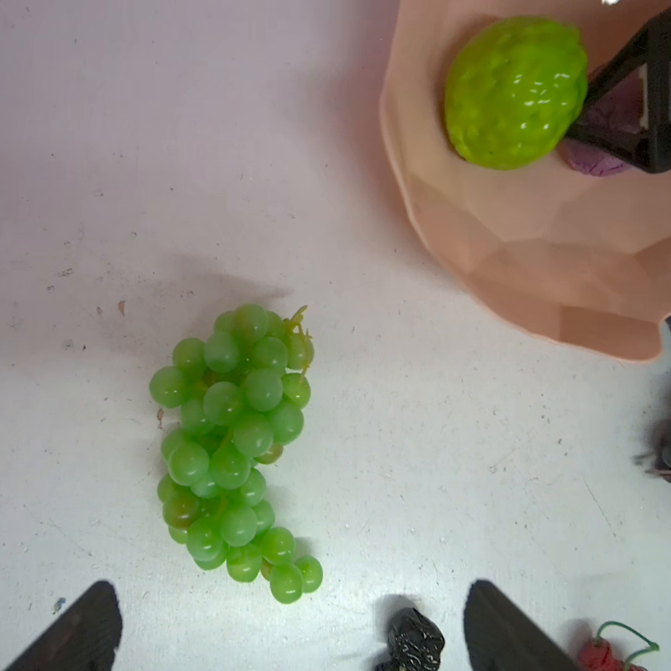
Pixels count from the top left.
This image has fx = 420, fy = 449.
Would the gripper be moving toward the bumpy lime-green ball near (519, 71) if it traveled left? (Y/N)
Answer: N
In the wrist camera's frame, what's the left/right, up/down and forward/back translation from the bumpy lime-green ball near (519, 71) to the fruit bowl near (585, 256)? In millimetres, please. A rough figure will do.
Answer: 80 mm to the right; 76 mm down; 64 mm forward
